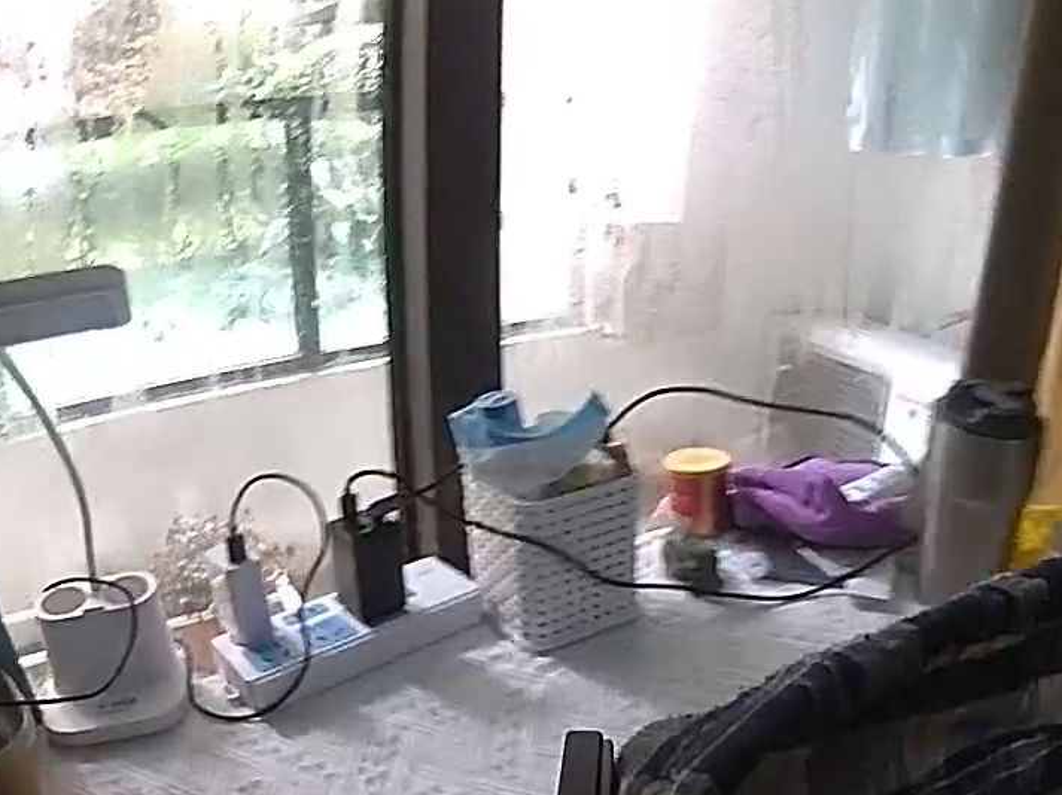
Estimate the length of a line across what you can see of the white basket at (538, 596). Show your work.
True span ≈ 11.5 cm
Opposite edges: (474, 568), (634, 560)
Apparent span = √((634 − 474)² + (568 − 560)²) = 160 px
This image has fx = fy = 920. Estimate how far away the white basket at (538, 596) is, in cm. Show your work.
Distance = focal length × true span ÷ apparent span = 920 × 11.5 ÷ 160 = 66.1 cm
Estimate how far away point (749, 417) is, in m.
0.918
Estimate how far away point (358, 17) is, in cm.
56.3
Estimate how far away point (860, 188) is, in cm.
87.3
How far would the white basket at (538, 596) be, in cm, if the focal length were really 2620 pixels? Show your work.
Distance = focal length × true span ÷ apparent span = 2620 × 11.5 ÷ 160 = 188.3 cm
